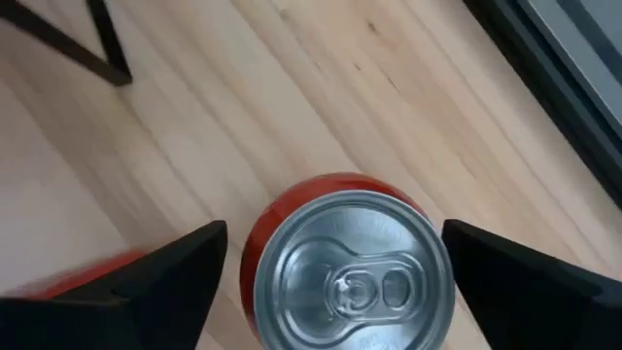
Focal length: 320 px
**farther from camera: the spot at pixel <60, 236> or the spot at pixel <524, 195>?**
The spot at pixel <524, 195>

**Is the spot at pixel <339, 324> less than 6 centimetres out from the lens?**
No

**Could you estimate how far the spot at pixel <592, 136> is from the camera? Measure in cm.**
21.0 centimetres

**Between the spot at pixel <524, 195> and the spot at pixel <490, 132>, how far is it? Measure in cm.**
5.1 centimetres

**For the spot at pixel <85, 244> and the spot at pixel <565, 158>, which is farther from the camera?**
The spot at pixel <565, 158>

